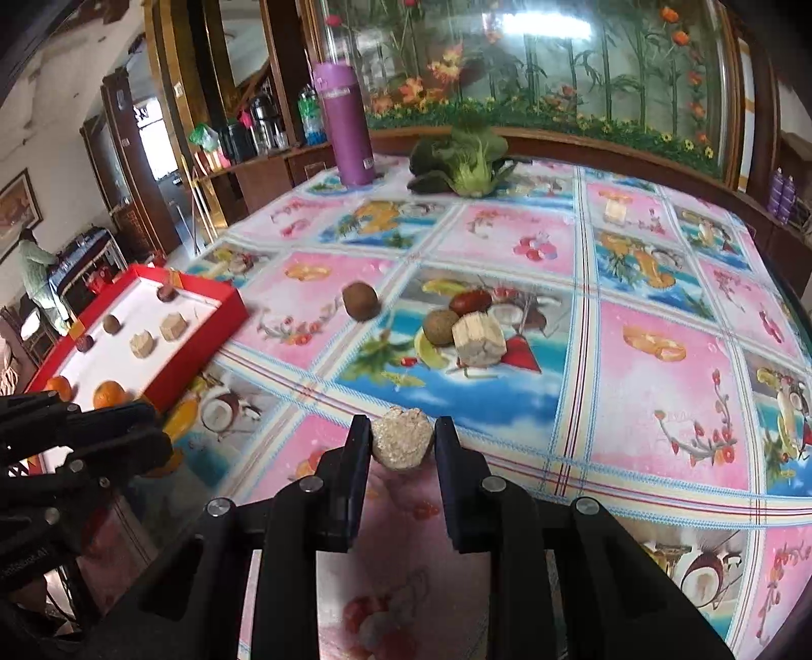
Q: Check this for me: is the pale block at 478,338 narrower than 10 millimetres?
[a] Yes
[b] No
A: b
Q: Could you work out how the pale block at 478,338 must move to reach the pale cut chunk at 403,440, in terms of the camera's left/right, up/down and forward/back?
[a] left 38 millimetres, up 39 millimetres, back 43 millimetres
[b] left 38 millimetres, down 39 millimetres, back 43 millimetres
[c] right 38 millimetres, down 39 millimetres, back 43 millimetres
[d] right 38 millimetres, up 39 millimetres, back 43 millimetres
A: b
